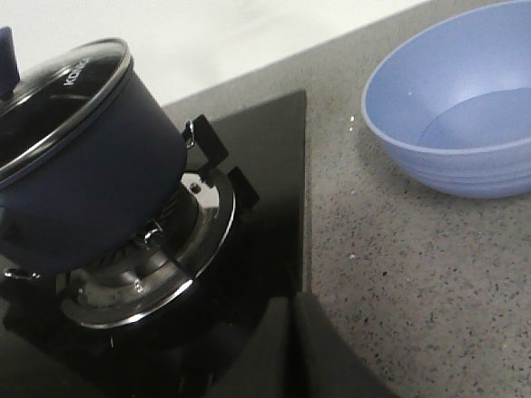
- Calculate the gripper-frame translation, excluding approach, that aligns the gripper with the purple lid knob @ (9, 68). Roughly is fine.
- Left by 182 mm; up by 54 mm
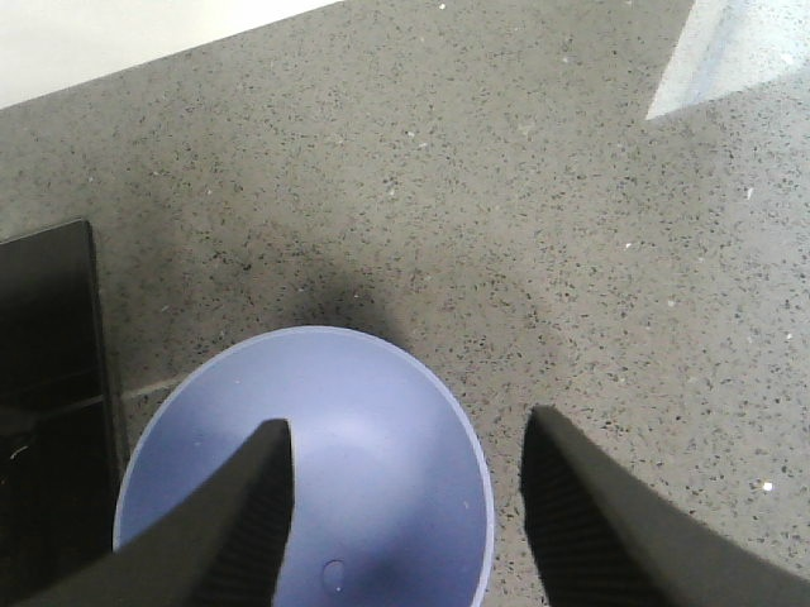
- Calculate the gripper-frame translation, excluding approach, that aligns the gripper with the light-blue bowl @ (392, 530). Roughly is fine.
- Left by 7 mm; down by 141 mm
